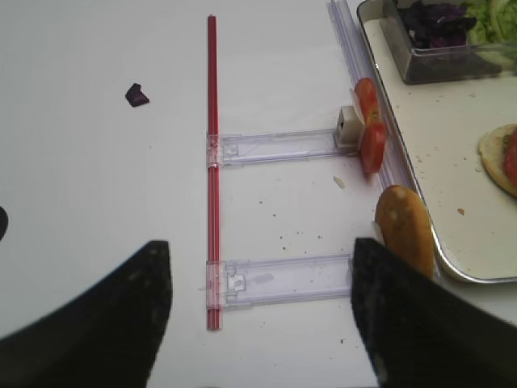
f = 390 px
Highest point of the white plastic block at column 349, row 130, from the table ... 1.8 in
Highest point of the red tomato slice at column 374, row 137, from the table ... 2.2 in
